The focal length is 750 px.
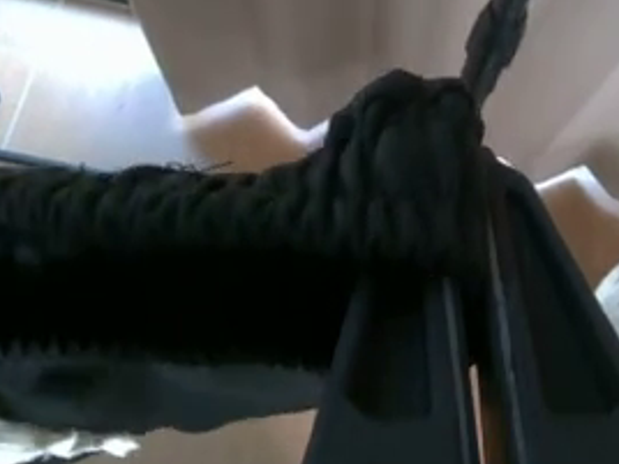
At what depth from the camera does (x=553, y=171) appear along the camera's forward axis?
4.170 feet

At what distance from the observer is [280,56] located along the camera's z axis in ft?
3.630

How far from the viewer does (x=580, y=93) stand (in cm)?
98.7

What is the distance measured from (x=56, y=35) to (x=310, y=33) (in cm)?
60.5

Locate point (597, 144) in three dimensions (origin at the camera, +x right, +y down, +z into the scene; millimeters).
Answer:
(471, -143, 1173)

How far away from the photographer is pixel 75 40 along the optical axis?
1.424 m

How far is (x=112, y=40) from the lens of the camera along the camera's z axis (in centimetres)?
142.2

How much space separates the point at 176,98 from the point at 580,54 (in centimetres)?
67.1

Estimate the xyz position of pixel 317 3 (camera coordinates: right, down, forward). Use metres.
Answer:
(0.015, -0.298, 0.977)

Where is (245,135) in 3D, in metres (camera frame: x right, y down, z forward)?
(-0.107, -0.176, 1.373)

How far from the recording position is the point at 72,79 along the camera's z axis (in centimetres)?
140.3

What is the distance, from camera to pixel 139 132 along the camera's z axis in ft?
4.511

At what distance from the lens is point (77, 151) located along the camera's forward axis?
4.463 ft

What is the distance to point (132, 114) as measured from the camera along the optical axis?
138.4 centimetres

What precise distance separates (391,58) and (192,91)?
1.184ft

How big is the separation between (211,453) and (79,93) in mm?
673
